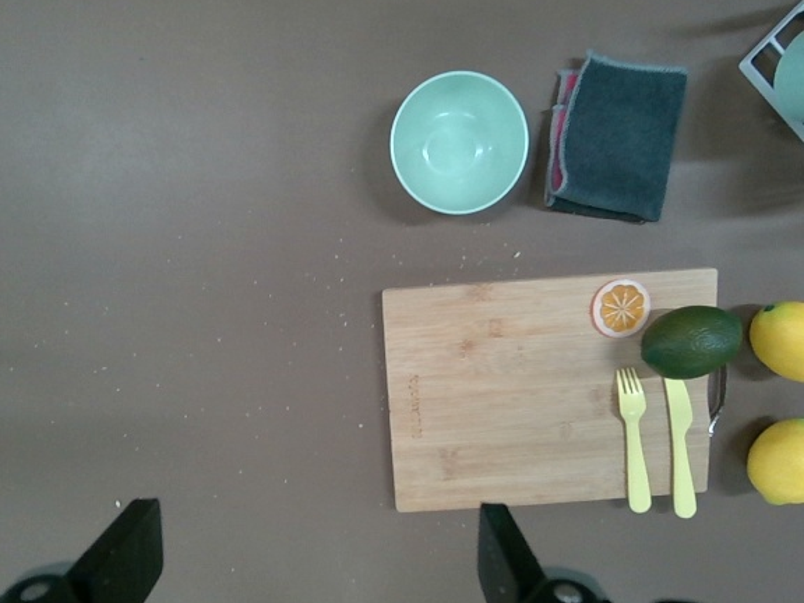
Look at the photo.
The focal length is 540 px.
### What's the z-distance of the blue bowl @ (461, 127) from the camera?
about 49.9 centimeters

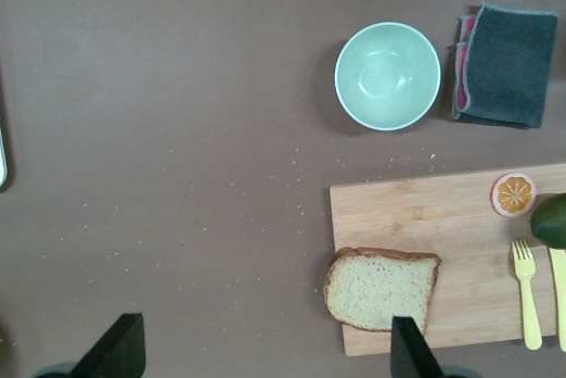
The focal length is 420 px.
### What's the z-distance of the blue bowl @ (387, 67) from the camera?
about 50.9 centimeters

